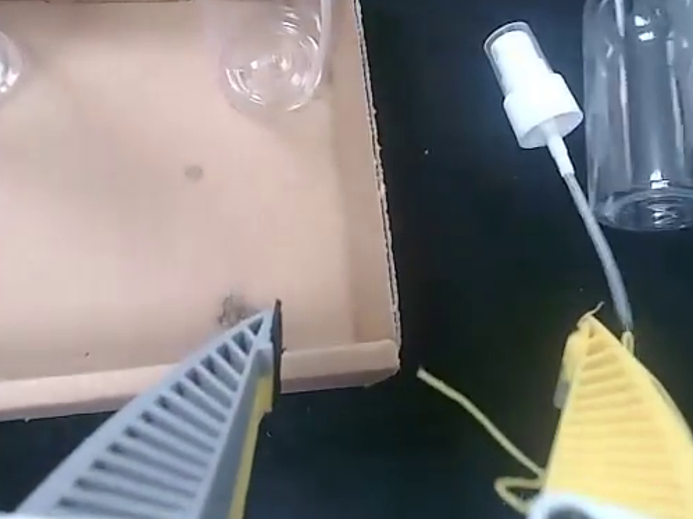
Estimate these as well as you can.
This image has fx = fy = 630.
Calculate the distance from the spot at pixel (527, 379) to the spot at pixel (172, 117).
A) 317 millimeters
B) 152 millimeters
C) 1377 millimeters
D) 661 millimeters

B

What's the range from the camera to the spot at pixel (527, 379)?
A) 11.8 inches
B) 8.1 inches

B

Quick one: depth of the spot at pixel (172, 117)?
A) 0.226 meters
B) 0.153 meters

A

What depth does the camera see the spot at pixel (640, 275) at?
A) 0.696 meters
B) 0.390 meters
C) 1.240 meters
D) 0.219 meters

D

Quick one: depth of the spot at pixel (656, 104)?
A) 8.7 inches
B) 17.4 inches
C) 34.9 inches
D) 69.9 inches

A

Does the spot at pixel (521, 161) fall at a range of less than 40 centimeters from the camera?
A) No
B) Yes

B

